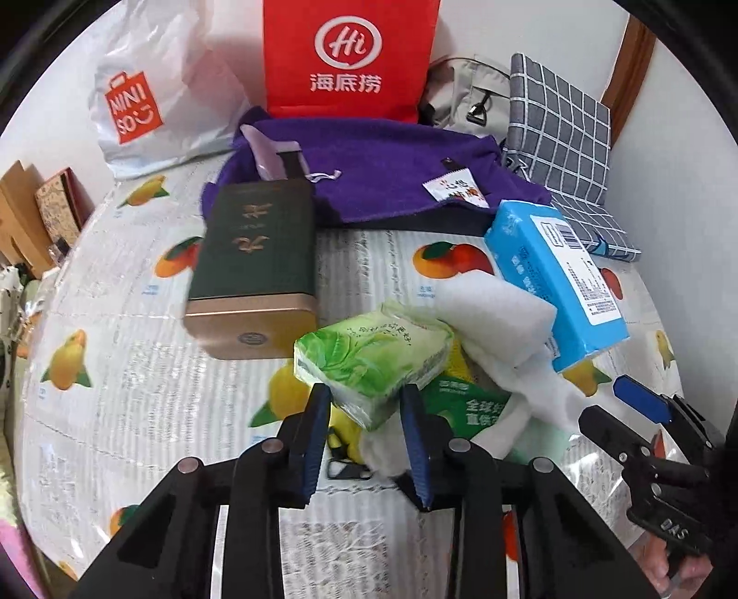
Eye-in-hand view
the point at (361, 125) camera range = 0.33 m
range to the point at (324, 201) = 0.22 m
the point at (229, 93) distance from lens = 0.26 m
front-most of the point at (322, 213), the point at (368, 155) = The point at (322, 213)
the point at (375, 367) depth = 0.12 m
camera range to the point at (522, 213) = 0.22 m
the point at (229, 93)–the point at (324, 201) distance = 0.26 m
